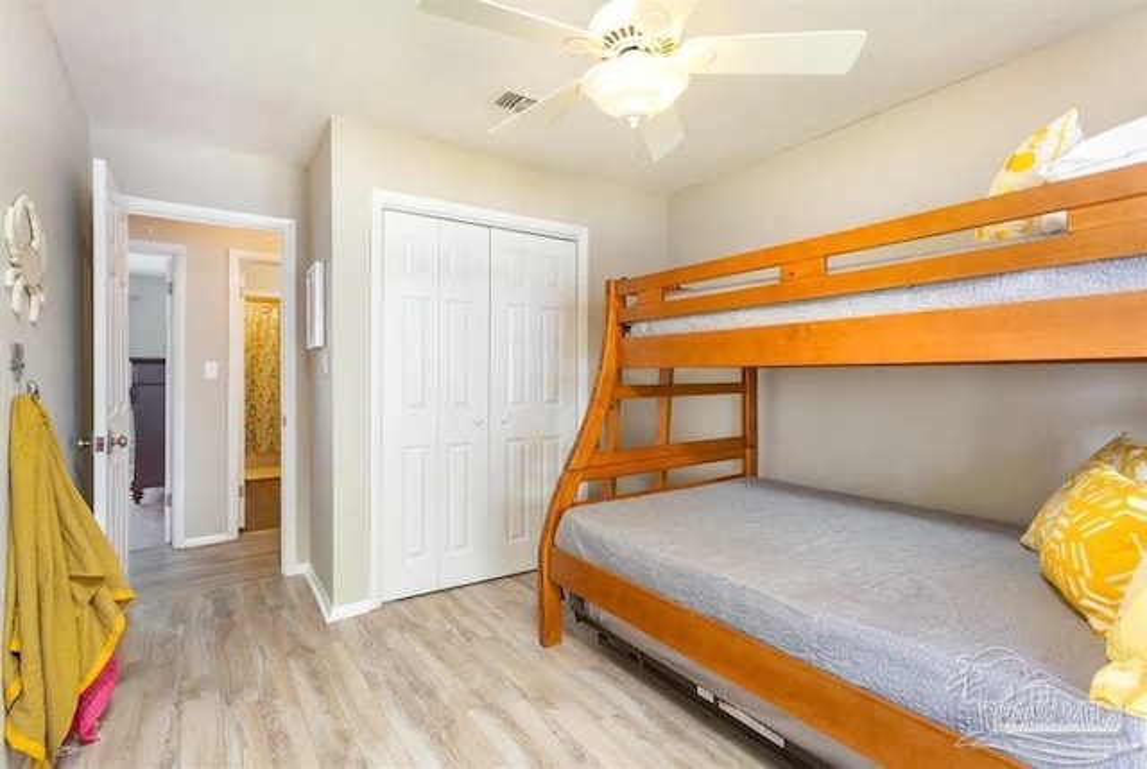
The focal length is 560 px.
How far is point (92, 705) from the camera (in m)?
1.710
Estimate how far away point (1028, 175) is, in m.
1.478
